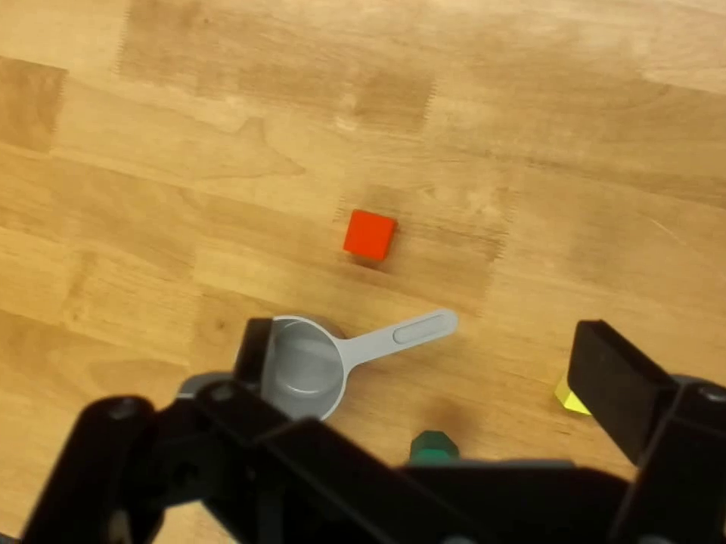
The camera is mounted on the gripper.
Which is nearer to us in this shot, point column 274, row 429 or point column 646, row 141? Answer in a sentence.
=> It's point column 274, row 429.
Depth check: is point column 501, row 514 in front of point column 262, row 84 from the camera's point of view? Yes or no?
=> Yes.
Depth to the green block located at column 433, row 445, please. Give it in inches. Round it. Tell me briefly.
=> Approximately 17 inches.
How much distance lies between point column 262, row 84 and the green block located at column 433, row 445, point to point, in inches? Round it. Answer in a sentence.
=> The distance is about 13 inches.
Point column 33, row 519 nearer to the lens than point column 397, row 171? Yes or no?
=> Yes.
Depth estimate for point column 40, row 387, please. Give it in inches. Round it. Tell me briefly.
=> Approximately 20 inches.
